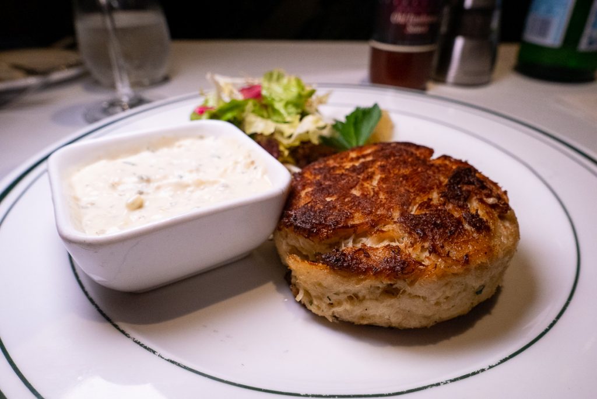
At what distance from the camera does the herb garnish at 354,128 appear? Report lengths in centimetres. About 26.7 cm.
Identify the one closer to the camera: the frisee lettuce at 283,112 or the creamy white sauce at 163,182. The creamy white sauce.
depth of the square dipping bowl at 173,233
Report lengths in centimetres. About 17.5 cm.
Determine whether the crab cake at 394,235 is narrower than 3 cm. No.
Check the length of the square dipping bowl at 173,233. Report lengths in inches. About 2.9 in.
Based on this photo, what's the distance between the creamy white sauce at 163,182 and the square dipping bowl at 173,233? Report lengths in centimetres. About 3.0 cm.
